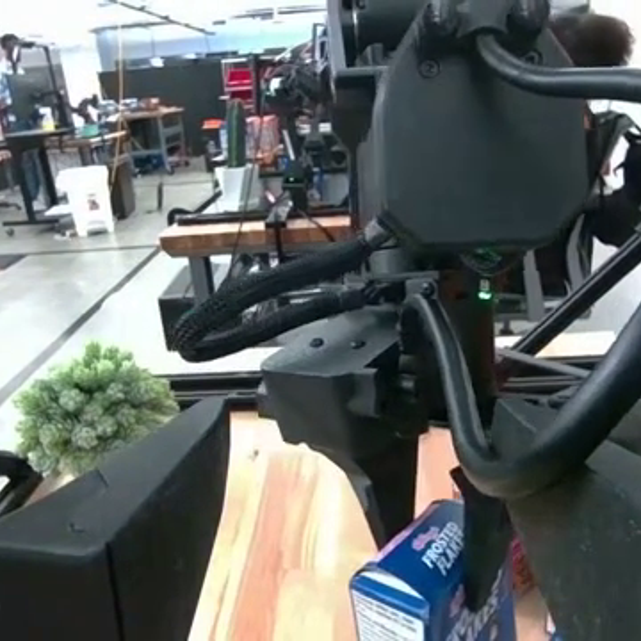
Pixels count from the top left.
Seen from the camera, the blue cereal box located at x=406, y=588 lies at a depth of 23.0 centimeters.
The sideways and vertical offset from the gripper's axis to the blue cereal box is 2.5 centimeters to the right and 12.2 centimeters down.
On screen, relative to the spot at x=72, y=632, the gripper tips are higher.
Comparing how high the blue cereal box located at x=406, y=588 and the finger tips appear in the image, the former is lower.
